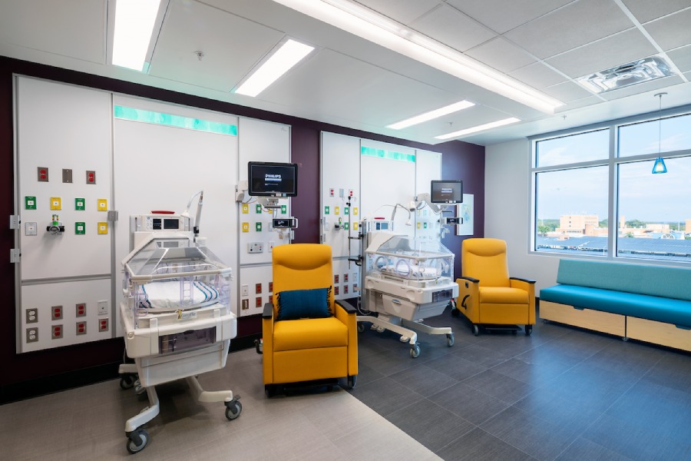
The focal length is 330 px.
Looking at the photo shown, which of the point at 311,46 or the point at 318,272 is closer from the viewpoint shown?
the point at 311,46

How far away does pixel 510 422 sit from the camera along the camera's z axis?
2398 mm

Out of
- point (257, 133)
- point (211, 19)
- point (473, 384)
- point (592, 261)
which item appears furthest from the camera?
point (592, 261)

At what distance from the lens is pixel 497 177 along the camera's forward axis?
641 centimetres

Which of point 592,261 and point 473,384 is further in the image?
point 592,261

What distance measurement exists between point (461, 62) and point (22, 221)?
4.10 metres

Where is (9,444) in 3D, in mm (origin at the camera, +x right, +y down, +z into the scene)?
(-2227, 1418, 2201)

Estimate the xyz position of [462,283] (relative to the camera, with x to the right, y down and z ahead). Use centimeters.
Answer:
(166, 76, 471)

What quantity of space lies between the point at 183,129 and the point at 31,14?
1428 millimetres

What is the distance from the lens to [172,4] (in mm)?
2076

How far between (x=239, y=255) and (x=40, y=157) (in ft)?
6.41

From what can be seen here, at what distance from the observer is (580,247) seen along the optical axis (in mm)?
5422

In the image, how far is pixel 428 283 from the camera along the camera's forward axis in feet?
12.0

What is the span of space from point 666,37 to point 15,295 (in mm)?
5751

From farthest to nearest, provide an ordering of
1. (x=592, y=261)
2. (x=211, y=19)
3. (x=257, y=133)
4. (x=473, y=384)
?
(x=592, y=261) → (x=257, y=133) → (x=473, y=384) → (x=211, y=19)

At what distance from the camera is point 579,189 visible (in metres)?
5.44

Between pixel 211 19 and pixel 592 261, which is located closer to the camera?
pixel 211 19

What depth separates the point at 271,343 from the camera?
8.78 ft

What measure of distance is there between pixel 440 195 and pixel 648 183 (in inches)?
114

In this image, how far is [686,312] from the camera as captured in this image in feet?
11.6

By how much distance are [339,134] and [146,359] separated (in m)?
3.56

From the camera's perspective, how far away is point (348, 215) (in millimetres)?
4812

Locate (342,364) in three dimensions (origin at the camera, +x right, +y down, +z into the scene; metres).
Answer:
(-0.02, 1.14, 2.82)
